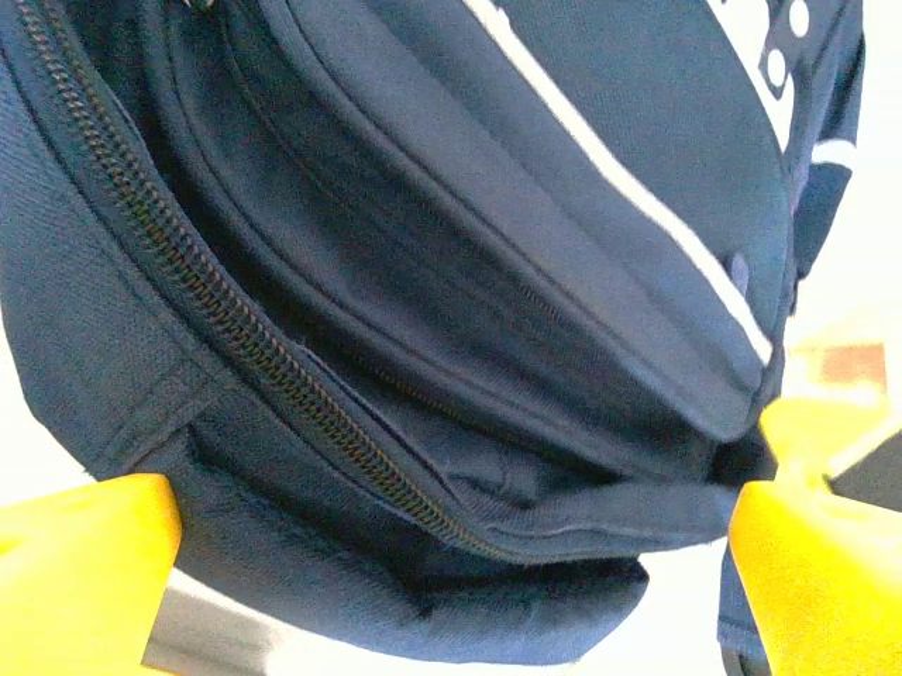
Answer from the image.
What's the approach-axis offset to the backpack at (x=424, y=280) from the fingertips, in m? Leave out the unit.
0.042

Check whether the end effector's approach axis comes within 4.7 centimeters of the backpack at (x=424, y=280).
yes

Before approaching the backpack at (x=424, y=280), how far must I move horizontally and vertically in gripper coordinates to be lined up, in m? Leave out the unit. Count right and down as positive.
[-0.007, -0.024]

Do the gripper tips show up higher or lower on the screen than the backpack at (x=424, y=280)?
lower

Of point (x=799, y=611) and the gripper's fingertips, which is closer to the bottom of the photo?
point (x=799, y=611)

